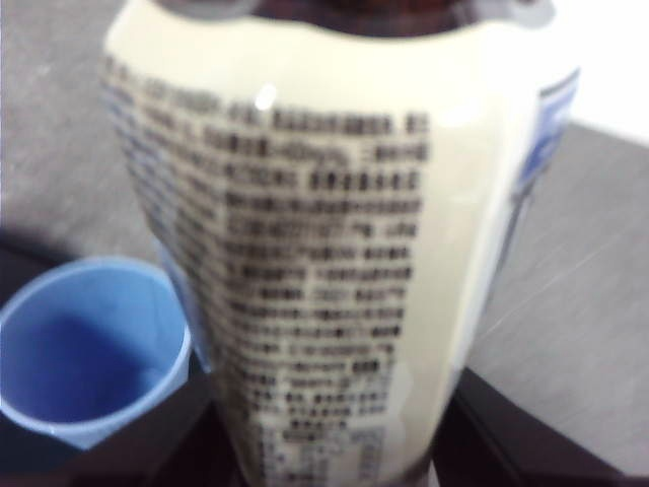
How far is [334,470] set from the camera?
0.073 m

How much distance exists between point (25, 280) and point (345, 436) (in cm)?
34.8

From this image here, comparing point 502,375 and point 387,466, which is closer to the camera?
point 387,466

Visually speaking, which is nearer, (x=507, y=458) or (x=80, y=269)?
(x=507, y=458)

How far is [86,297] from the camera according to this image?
240 mm

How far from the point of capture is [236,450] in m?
0.080

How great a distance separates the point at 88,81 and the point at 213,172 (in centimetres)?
52.1

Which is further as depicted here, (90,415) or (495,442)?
(90,415)

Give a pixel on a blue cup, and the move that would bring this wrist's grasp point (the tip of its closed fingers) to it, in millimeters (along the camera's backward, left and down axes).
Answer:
(81, 355), offset (-140, 144, 35)

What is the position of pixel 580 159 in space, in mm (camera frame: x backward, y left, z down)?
(-549, -296, -98)

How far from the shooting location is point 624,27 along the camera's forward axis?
47.4cm

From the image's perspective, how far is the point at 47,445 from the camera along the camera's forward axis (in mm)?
272

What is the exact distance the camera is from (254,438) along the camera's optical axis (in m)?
0.069

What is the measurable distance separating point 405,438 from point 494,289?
36.0 centimetres

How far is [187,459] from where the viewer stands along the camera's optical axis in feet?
0.256

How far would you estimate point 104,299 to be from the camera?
246mm

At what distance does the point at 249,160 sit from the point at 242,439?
0.048 m

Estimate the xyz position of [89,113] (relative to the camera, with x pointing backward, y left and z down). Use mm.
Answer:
(-452, 239, -127)
